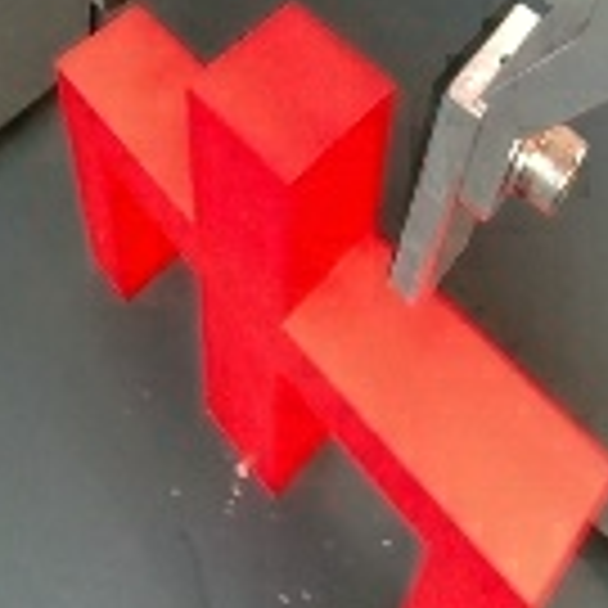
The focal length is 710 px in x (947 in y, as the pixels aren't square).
At what distance from the camera does the point at (461,596) appear?
Answer:
0.150 m.
I want to know how far the point at (398,556) is from the camera.
Answer:
0.207 m.
Can you tell how far the point at (155,322) is from the camera?
Answer:
0.235 m.
